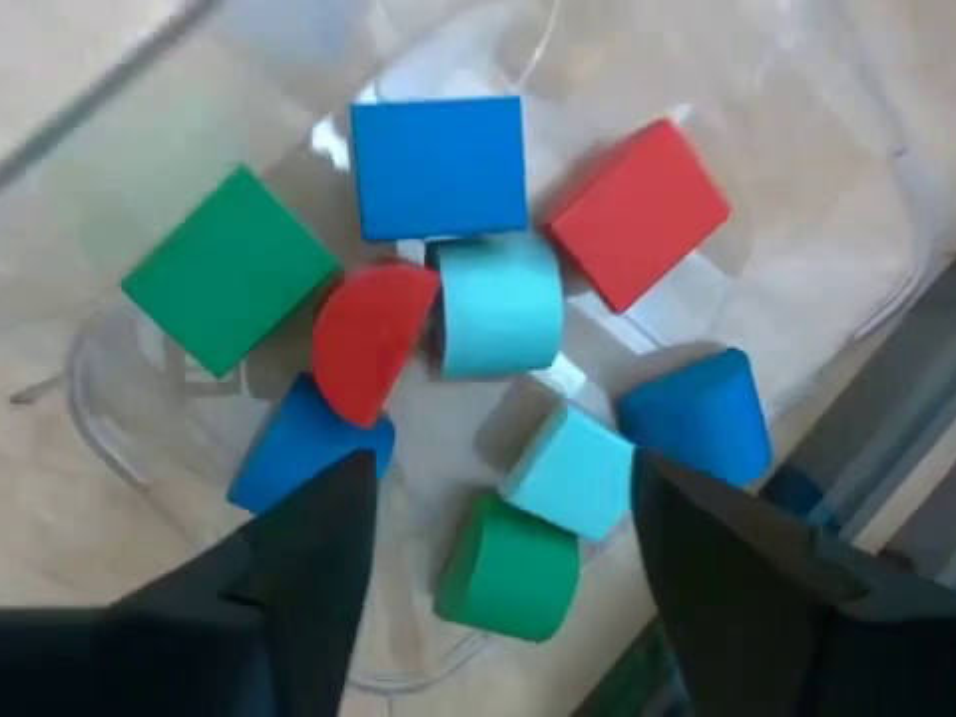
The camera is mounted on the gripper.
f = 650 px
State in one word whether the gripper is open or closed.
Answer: Open
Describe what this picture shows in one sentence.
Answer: A gripper's dark fingers reach over a clear plastic container holding red, green, blue and light turquoise blocks of various shapes.
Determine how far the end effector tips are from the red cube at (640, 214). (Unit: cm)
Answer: 8.0
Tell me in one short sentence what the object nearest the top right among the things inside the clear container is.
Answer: It is a red rectangular block.
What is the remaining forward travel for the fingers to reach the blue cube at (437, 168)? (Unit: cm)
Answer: 5.5
